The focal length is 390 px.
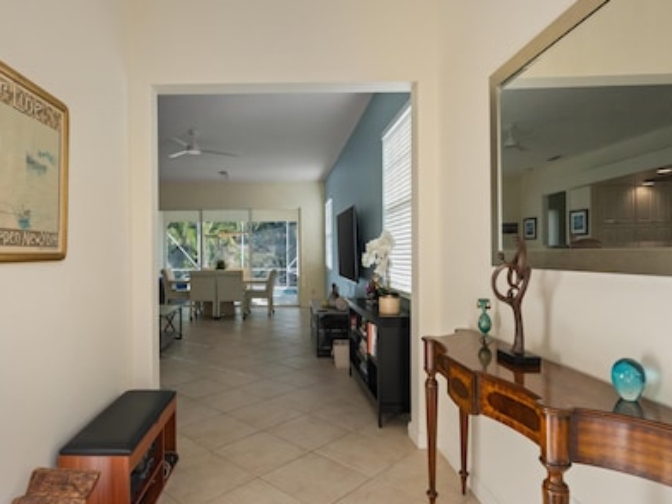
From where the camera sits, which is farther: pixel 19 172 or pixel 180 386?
pixel 180 386

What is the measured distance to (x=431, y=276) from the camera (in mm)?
2789

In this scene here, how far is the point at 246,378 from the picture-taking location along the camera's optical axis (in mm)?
4098

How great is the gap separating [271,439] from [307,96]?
3.58 m

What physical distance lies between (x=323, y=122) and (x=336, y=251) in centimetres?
244

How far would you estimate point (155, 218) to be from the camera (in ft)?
8.55

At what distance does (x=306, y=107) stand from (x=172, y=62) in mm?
2403

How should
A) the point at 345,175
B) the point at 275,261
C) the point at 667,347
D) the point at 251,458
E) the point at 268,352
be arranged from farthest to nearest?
the point at 275,261 → the point at 345,175 → the point at 268,352 → the point at 251,458 → the point at 667,347

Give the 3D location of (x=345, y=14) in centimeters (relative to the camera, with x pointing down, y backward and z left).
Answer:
(-164, -275, -2)

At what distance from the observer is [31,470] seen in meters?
1.39

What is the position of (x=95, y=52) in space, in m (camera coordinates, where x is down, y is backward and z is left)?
(-1.15, -2.03, 1.40)

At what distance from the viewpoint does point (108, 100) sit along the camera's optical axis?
2196mm

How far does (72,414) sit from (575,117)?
247 cm

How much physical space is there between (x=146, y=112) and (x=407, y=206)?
2289 millimetres

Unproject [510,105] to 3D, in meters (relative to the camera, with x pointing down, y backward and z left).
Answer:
(-0.66, -1.94, -0.74)

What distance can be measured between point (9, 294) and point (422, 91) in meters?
2.66

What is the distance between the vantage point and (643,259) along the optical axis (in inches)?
50.8

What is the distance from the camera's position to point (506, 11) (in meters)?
1.99

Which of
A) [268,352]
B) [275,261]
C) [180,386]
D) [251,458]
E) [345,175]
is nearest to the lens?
[251,458]

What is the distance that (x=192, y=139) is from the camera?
5490 millimetres

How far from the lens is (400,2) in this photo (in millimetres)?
2797

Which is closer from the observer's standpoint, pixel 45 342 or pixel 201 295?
pixel 45 342

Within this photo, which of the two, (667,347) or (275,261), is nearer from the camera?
(667,347)
